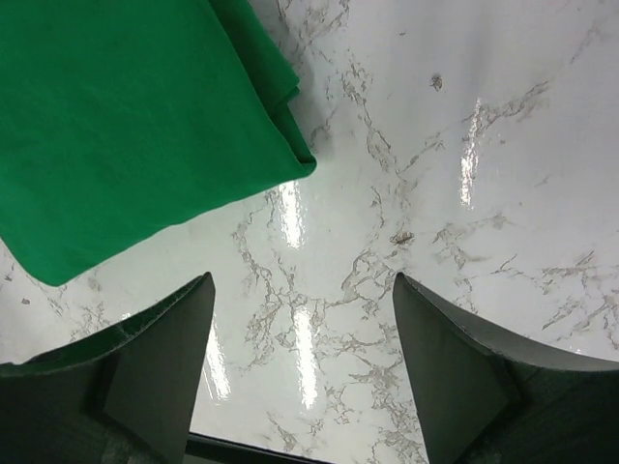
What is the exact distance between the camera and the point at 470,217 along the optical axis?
0.199 metres

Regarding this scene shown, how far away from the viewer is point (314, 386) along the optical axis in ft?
0.948

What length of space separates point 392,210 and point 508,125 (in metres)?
0.069

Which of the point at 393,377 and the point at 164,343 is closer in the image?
the point at 164,343

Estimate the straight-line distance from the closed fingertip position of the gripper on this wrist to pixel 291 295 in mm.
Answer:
108

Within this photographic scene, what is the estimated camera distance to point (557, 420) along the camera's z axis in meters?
0.055

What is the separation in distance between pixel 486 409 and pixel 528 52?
15.4 centimetres

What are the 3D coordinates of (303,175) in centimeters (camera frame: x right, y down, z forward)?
(-0.2, -2.9, 19.0)

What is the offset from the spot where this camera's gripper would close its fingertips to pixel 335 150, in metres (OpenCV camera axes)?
(0.017, -0.065, 0.053)

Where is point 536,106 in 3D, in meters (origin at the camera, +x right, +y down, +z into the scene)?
(0.103, -0.057, 0.168)

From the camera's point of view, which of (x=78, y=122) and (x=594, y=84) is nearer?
(x=594, y=84)

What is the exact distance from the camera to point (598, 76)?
158 mm

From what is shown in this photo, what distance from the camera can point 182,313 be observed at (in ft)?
0.369

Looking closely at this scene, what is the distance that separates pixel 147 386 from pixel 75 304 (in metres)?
0.285

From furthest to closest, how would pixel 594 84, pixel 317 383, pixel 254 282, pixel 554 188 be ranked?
pixel 317 383 → pixel 254 282 → pixel 554 188 → pixel 594 84

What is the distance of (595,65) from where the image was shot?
0.156 metres

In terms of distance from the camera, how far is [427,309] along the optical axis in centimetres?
10.8

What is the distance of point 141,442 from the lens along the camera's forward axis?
0.279 feet

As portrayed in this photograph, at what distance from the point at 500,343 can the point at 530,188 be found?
132 mm

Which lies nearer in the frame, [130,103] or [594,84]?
[594,84]

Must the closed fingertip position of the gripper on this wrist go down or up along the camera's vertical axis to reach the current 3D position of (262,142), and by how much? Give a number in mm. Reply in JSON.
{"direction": "up", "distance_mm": 64}

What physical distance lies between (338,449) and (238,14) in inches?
12.73

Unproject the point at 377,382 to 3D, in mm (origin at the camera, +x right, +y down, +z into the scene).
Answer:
(50, 107, 270)

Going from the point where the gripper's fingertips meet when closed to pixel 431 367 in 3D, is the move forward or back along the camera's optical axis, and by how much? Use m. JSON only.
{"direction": "back", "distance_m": 0.044}

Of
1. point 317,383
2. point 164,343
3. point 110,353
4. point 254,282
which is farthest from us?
point 317,383

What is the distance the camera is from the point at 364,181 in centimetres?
20.5

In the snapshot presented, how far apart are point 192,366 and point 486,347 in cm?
8.8
